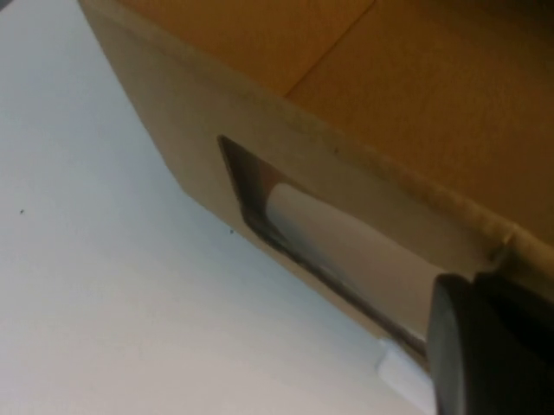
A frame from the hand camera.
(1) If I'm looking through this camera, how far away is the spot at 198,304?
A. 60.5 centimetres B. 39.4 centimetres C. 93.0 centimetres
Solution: B.
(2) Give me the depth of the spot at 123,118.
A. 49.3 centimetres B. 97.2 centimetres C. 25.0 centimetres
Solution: A.
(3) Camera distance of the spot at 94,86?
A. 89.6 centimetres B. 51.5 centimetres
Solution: B.
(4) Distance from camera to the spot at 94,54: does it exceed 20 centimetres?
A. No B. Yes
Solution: B.
